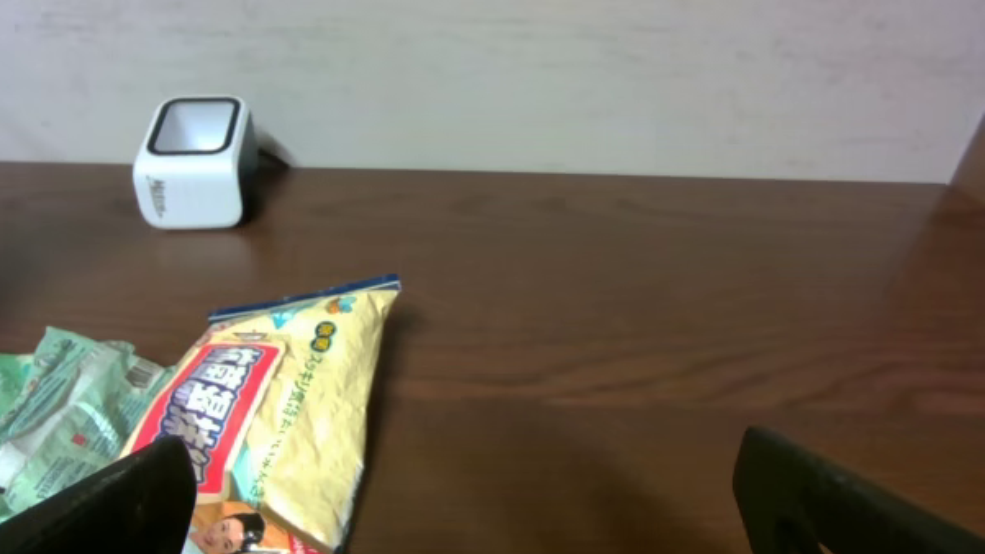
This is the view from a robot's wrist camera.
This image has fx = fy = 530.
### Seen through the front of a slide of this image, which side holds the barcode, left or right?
left

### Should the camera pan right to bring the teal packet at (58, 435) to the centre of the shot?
no

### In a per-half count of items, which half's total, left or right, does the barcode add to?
left

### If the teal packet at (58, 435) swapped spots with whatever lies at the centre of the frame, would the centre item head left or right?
left

